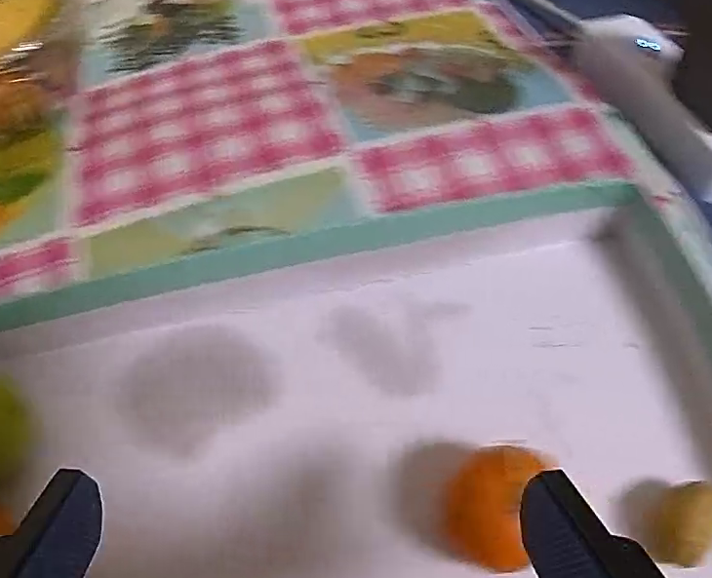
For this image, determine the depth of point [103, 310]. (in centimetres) 19.6 cm
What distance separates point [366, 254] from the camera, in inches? 8.1 in
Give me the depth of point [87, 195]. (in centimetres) 24.2 cm
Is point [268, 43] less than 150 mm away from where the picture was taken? No
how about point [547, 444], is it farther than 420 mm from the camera No
